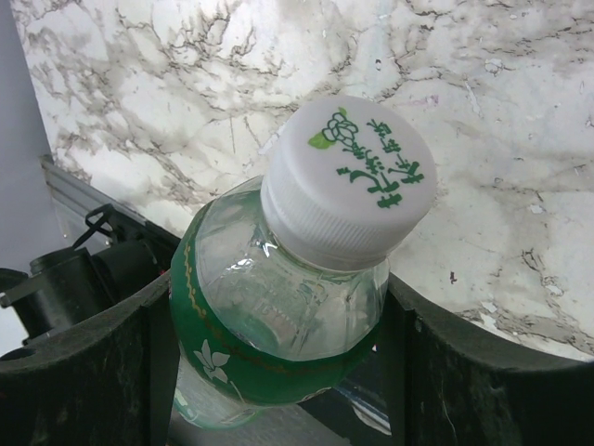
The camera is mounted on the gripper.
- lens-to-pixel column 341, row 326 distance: 10.3 cm
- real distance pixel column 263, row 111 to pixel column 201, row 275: 21.4 cm
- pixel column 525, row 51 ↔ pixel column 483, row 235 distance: 9.5 cm
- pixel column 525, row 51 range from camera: 18.0 cm
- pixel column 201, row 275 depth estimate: 10.2 cm
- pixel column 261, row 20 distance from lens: 26.6 cm
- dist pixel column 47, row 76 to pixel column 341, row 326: 55.9 cm
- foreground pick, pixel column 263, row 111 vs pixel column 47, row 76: pixel column 263, row 111
